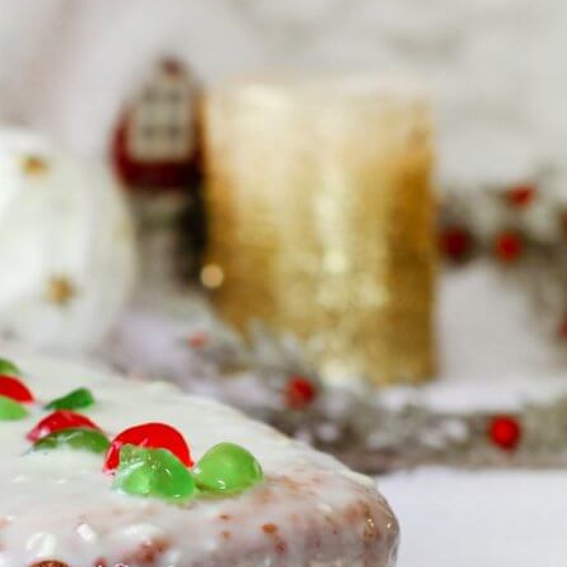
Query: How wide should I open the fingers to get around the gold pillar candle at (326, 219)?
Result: About 0.09 meters
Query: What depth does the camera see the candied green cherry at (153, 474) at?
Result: About 0.66 meters
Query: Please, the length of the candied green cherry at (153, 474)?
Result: About 0.02 meters
